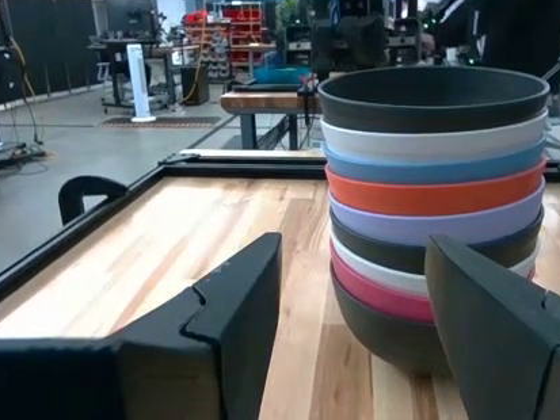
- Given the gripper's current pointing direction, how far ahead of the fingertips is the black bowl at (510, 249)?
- About 12.6 centimetres.
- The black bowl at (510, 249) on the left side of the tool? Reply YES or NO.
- NO.
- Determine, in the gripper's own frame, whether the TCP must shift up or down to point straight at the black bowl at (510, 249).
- Down.
